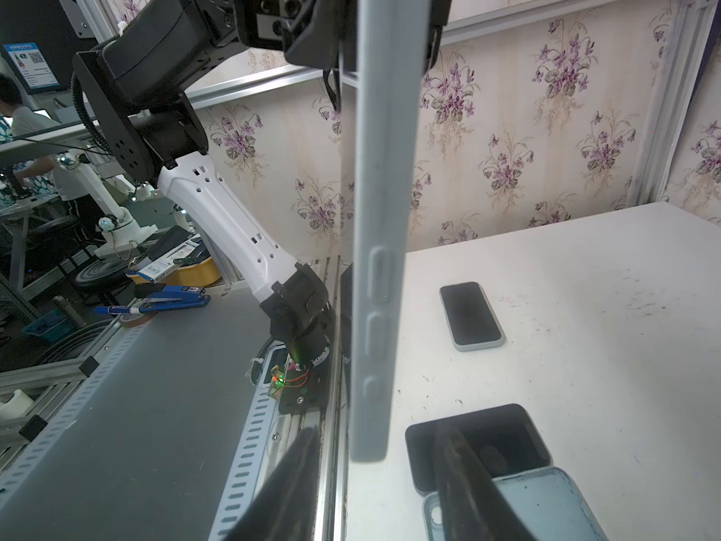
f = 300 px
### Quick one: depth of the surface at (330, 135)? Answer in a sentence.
The estimated depth of the surface at (330, 135) from the camera is 25.5 in.

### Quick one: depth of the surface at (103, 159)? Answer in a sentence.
The estimated depth of the surface at (103, 159) from the camera is 28.8 in.

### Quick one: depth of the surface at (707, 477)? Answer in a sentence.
The estimated depth of the surface at (707, 477) from the camera is 10.6 in.

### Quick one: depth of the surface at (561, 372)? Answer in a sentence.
The estimated depth of the surface at (561, 372) from the camera is 15.3 in.

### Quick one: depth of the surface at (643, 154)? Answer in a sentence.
The estimated depth of the surface at (643, 154) from the camera is 25.7 in.

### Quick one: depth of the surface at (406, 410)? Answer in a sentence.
The estimated depth of the surface at (406, 410) from the camera is 15.8 in.

